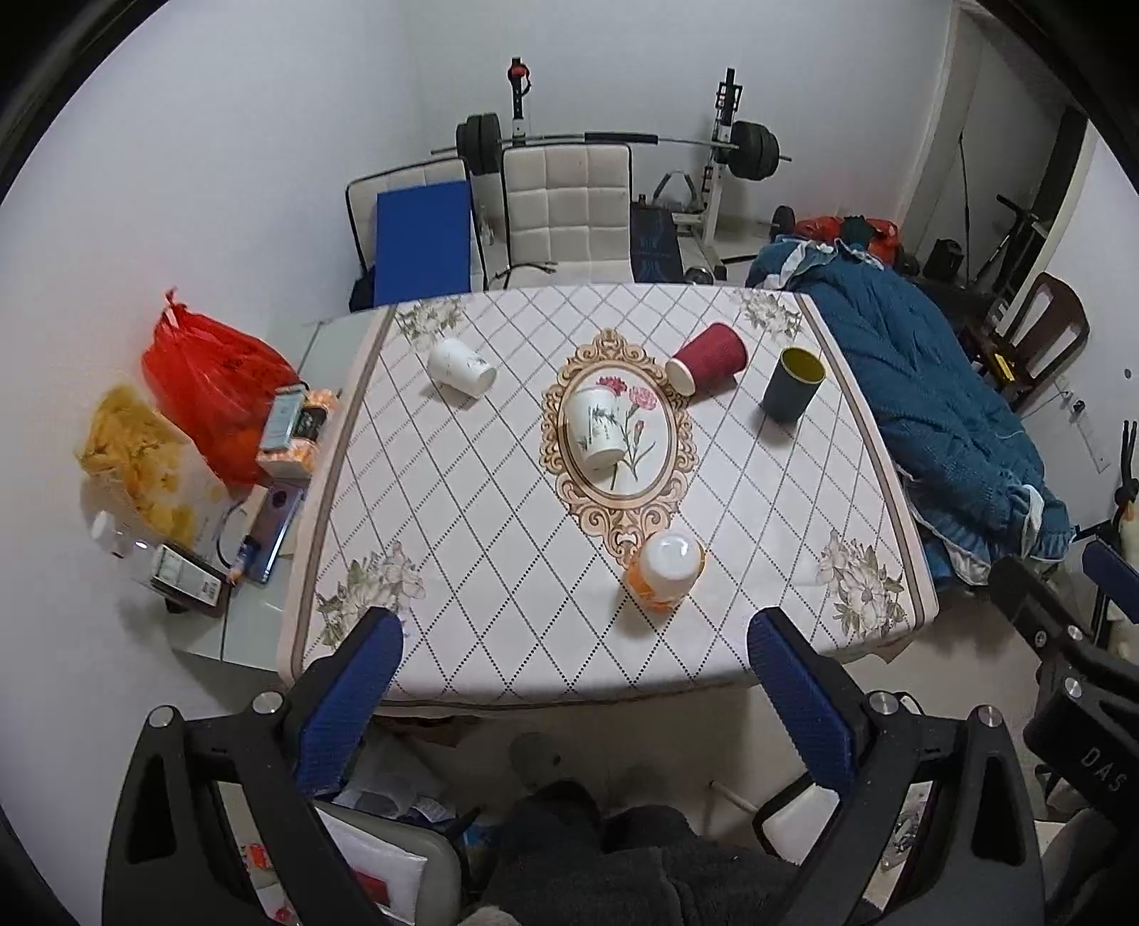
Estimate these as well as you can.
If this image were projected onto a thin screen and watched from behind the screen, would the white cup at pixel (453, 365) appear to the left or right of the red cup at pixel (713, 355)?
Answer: Right
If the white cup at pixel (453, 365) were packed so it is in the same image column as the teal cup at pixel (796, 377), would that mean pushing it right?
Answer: Yes
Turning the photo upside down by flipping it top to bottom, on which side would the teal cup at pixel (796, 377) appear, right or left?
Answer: Right
